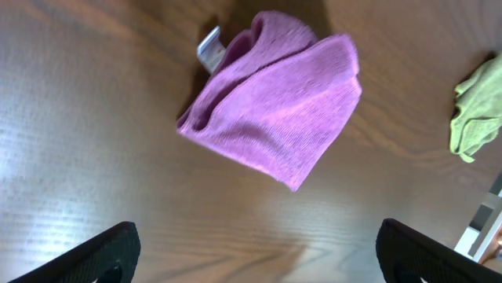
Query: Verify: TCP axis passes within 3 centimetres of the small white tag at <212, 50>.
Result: no
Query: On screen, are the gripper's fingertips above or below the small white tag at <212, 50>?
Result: below
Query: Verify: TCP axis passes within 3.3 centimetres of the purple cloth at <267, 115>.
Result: yes
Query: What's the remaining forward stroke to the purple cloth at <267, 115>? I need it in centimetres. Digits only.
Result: 13.9
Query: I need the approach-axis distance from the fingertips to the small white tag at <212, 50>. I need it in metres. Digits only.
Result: 0.148
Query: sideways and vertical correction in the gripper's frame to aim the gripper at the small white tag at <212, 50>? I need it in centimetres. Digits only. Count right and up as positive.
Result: [-3.3, 4.8]
